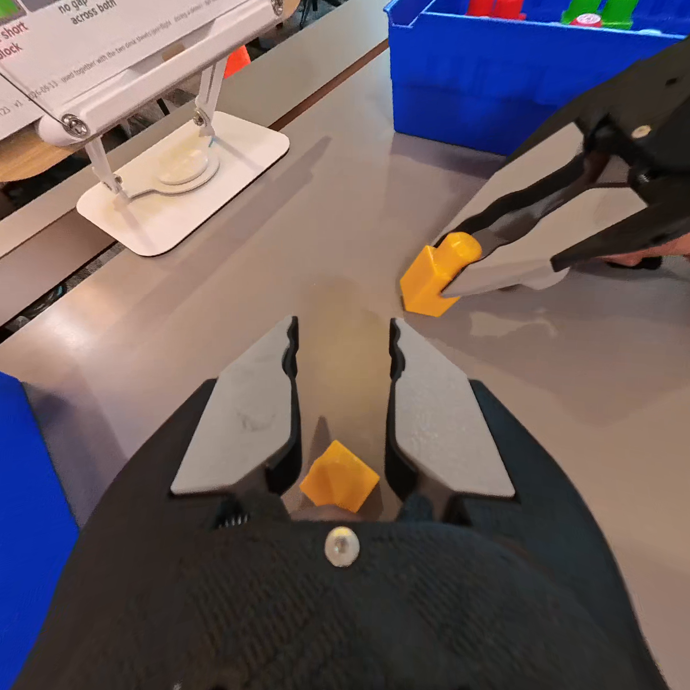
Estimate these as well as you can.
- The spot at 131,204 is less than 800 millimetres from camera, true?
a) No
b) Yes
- b
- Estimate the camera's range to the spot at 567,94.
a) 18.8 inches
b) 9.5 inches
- b
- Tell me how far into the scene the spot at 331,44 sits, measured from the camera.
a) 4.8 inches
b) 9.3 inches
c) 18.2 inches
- c
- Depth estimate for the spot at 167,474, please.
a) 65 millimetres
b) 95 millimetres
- a
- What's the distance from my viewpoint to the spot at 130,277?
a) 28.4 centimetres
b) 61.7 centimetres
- a
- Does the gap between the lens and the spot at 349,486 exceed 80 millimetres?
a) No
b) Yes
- b
